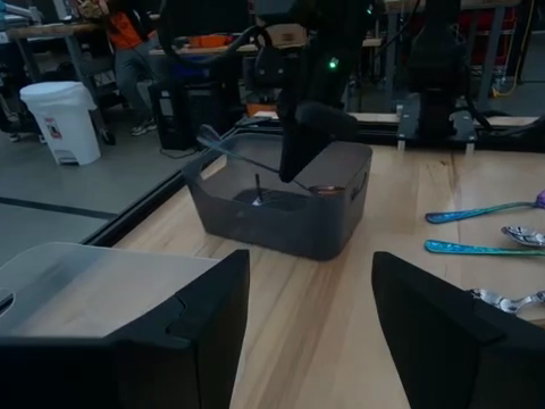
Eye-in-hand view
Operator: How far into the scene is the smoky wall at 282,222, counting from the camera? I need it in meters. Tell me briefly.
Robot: Approximately 0.381 m.
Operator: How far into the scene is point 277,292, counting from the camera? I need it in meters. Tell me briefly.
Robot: Approximately 0.345 m.
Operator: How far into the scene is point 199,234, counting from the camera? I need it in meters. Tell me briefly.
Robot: Approximately 0.445 m.
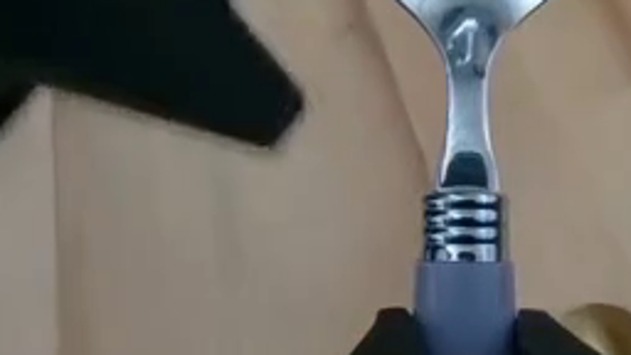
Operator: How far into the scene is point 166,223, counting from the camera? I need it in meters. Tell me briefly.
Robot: Approximately 0.292 m.
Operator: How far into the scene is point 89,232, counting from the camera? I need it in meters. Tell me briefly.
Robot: Approximately 0.304 m.
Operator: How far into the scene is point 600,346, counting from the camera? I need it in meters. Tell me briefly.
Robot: Approximately 0.197 m.
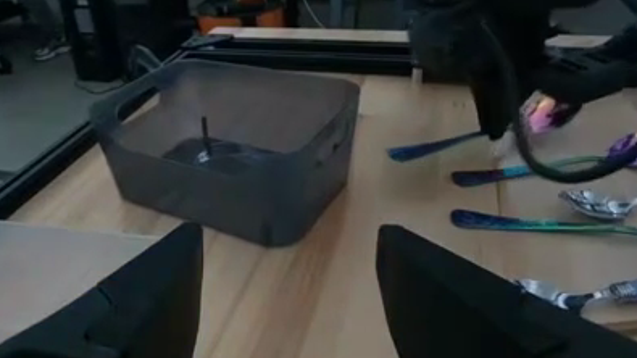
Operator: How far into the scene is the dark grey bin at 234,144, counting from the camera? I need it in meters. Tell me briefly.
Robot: Approximately 0.519 m.
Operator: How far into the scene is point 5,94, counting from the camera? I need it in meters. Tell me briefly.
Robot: Approximately 2.727 m.
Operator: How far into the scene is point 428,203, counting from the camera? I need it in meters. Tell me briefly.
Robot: Approximately 0.424 m.
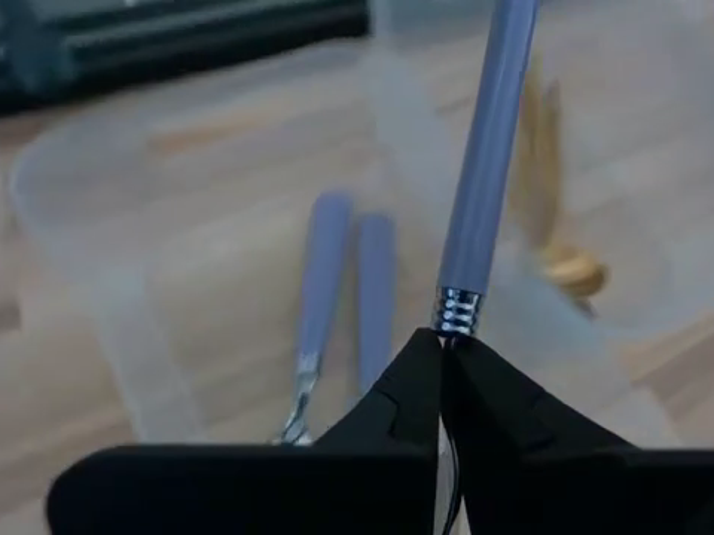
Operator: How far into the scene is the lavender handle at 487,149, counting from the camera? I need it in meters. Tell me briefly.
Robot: Approximately 0.101 m.
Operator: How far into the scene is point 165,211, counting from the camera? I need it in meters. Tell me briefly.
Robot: Approximately 0.236 m.
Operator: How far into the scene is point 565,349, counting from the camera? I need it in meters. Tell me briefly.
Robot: Approximately 0.229 m.
